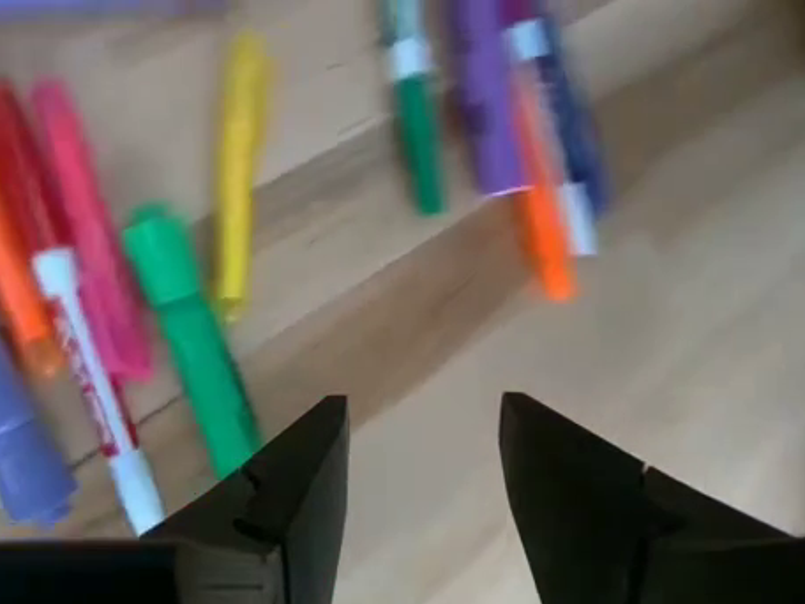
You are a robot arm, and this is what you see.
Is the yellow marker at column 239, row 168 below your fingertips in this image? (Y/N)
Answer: N
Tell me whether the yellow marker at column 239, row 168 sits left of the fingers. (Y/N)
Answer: Y
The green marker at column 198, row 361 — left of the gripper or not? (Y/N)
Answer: Y
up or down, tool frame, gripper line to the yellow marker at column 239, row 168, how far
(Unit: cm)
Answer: 3.7 up
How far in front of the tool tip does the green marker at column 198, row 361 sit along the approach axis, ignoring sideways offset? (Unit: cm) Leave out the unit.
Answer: 5.8
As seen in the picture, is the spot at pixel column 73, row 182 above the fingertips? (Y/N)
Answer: Y
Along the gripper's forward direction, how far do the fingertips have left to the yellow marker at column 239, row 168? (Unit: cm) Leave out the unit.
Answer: 8.6
